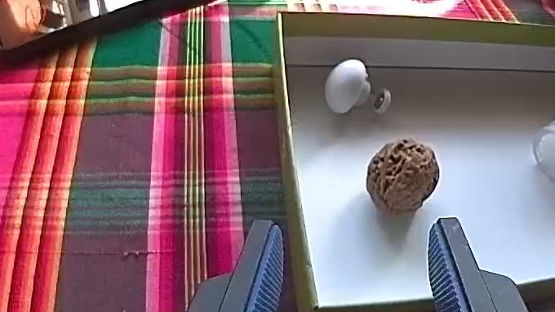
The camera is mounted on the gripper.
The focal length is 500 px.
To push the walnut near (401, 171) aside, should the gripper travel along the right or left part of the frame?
right
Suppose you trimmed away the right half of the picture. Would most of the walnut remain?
no
